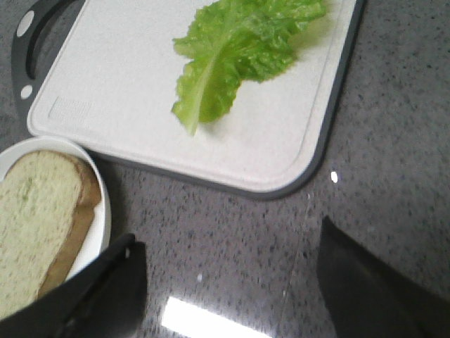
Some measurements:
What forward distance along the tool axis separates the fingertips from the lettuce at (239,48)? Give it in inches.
The lettuce at (239,48): 8.0 in.
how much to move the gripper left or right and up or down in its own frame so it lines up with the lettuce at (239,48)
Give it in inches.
Go 0.4 in to the right and 2.2 in up.
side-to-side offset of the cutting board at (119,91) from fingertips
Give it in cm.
10.5 cm to the left, roughly.
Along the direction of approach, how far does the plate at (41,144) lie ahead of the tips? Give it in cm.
About 21.0 cm.
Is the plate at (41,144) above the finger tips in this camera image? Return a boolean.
True.
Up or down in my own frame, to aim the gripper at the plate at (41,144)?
In the tool frame, pointing straight at the plate at (41,144) requires the gripper to move down.
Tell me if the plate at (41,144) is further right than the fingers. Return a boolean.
False
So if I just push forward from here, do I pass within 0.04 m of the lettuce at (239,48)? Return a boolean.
False
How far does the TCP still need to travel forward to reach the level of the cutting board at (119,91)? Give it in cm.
24.3 cm more.
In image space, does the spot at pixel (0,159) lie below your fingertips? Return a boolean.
False.
